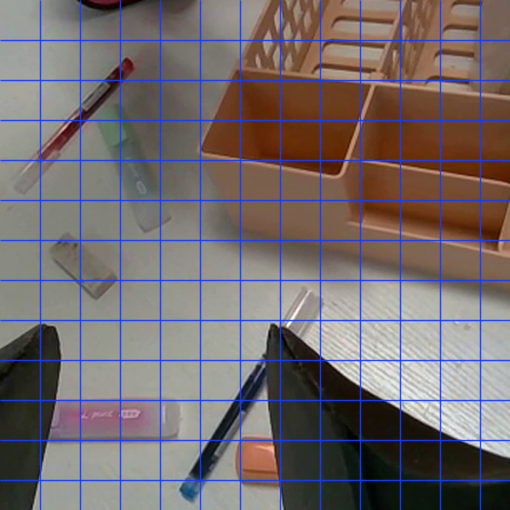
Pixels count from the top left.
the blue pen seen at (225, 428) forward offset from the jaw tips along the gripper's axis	73 mm
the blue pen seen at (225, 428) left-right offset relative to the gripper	right 28 mm
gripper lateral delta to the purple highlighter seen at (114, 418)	left 39 mm
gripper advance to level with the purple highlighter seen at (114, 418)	83 mm
